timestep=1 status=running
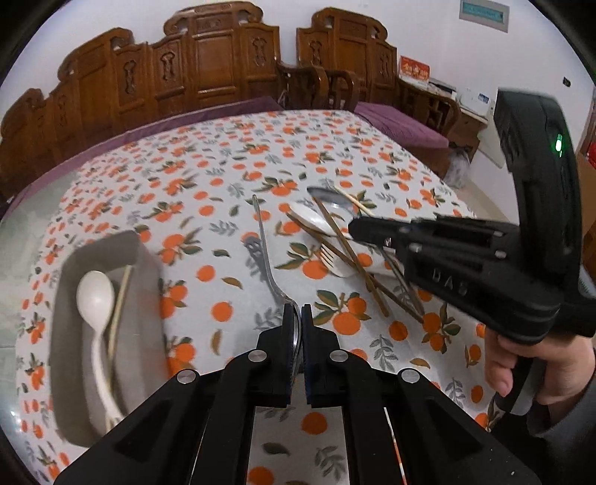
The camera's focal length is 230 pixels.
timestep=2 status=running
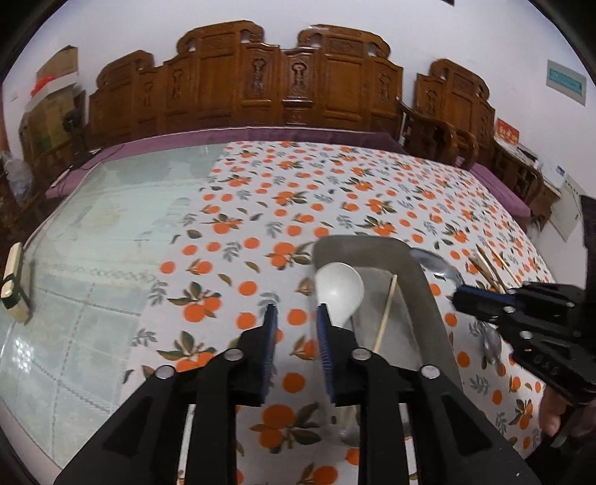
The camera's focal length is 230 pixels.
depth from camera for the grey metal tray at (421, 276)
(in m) 0.224m.
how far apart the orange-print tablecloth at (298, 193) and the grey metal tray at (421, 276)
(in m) 0.259m.
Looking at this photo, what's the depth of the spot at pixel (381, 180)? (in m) 0.474m.
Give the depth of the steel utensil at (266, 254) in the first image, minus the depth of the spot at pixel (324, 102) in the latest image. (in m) -0.783m.
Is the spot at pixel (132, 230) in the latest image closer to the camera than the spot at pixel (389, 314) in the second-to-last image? No.
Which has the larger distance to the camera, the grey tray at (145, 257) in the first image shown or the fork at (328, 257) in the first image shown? The fork.
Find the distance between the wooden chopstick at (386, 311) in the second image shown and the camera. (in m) 0.243m.
